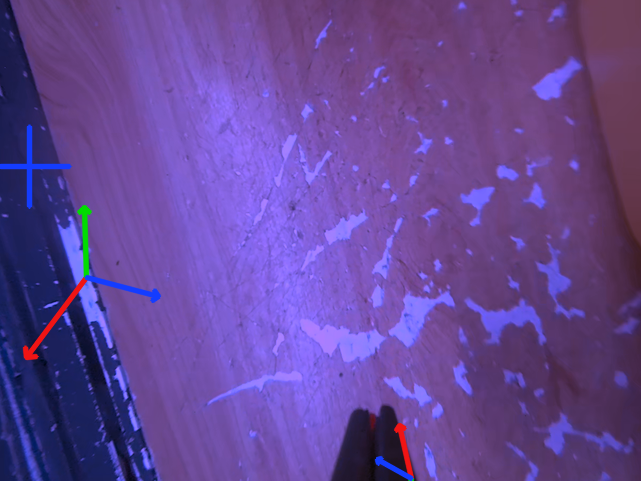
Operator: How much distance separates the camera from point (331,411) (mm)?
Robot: 176 millimeters
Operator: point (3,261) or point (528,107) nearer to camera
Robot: point (528,107)
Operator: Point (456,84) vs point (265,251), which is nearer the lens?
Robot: point (456,84)
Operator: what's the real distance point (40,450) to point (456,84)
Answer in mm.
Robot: 276 millimeters
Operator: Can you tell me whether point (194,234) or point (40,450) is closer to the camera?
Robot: point (194,234)
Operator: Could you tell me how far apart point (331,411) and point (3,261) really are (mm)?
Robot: 184 millimeters
